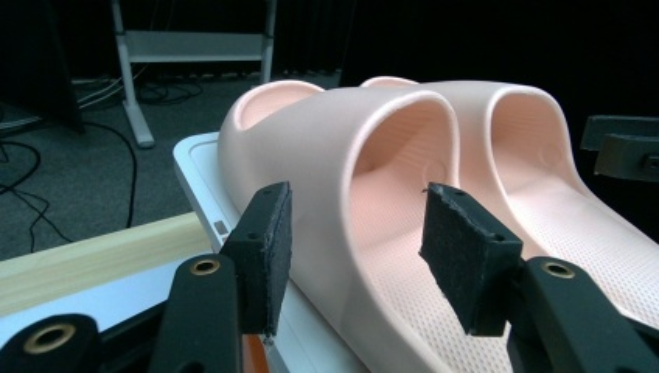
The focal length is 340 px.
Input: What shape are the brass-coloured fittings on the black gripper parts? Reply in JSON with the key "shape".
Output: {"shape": "round"}
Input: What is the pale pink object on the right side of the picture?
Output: It is a slide sandal.
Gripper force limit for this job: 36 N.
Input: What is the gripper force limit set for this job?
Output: 36 N
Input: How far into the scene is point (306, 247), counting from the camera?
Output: 0.14 metres
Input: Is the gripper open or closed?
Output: The gripper is open.
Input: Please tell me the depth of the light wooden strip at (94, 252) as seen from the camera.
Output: 0.36 metres
